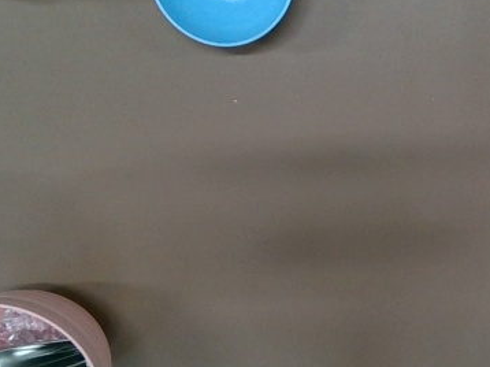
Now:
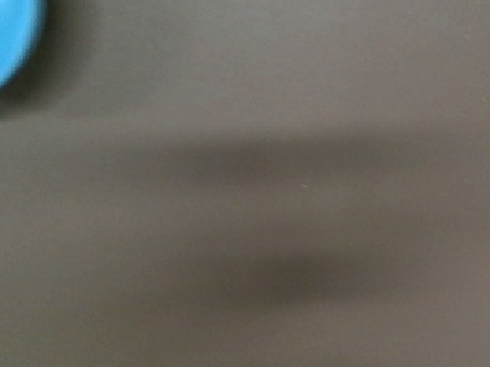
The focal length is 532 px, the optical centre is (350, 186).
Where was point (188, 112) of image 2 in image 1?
[363, 49]
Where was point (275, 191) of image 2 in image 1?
[414, 101]
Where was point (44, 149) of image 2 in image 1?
[276, 71]
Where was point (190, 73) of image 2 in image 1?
[366, 24]
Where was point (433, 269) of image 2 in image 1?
out of view
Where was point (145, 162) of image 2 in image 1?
[335, 80]
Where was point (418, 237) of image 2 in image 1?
out of view
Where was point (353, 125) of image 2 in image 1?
[466, 59]
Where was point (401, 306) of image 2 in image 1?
out of view
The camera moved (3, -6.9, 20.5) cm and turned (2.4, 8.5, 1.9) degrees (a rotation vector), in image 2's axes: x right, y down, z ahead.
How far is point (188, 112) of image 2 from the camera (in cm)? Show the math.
In image 1: (363, 49)
Lens distortion: small
With the camera's turn undone = (363, 49) rotated by (-2.4, -8.5, -1.9) degrees = (280, 73)
Parallax in x = 280 − 188 = 92 px
Pixels from centre = 280 − 350 = -70 px
Depth = (focal length × move right − pixels from centre × move ahead) ÷ parallax = (532 × 3 − (-70) × 20.5) ÷ 92 = (1596 − (-1435)) ÷ 92 = 3031 ÷ 92 = 32.9 cm
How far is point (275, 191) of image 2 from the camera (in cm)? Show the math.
In image 1: (414, 101)
Lens distortion: small
With the camera's turn undone = (414, 101) rotated by (-2.4, -8.5, -1.9) degrees = (332, 123)
Parallax in y = 123 − 191 = -68 px
Pixels from centre = 123 − 186 = -63 px
Depth = (focal length × move down − pixels from centre × move ahead) ÷ parallax = (532 × (-6.9) − (-63) × 20.5) ÷ (-68) = (-3670.8 − (-1291.5)) ÷ (-68) = -2379.3 ÷ (-68) = 35.0 cm
